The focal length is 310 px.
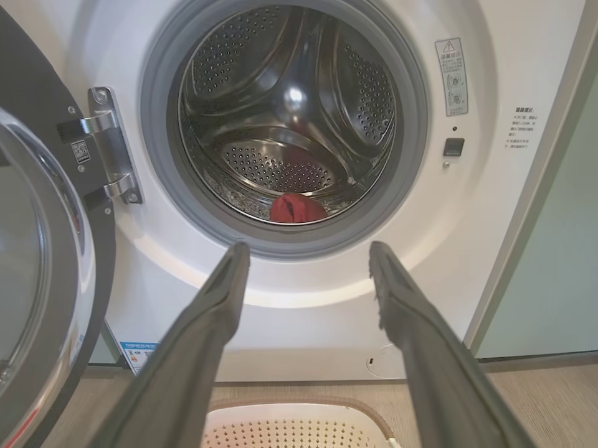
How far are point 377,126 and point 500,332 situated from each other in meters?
0.43

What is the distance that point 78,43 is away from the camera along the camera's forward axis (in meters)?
0.30

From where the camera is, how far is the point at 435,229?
407 millimetres

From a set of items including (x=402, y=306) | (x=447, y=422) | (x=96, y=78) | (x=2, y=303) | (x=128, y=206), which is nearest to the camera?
(x=447, y=422)

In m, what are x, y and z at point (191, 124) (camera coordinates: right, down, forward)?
(-0.125, -0.117, 0.363)

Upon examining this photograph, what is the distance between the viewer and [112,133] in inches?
13.76

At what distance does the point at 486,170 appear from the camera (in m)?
0.35

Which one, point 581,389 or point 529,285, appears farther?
point 581,389

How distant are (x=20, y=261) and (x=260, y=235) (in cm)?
24.9

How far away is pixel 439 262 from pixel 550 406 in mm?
426

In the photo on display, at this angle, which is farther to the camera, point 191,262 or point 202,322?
point 191,262

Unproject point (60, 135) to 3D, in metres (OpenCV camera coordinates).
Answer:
(-0.220, -0.082, 0.289)

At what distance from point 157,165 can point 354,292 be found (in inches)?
12.51

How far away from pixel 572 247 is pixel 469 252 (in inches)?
6.30

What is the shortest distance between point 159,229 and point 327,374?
1.280ft

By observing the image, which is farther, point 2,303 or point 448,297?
point 448,297

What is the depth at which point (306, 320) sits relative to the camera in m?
0.49

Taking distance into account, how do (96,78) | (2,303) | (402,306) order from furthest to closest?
(96,78)
(2,303)
(402,306)

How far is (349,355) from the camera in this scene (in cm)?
53.9

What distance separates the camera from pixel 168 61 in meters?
0.32

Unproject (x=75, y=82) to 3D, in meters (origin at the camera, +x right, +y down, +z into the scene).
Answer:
(-0.233, -0.147, 0.322)

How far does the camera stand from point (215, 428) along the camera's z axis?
1.453ft

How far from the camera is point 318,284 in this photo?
472mm
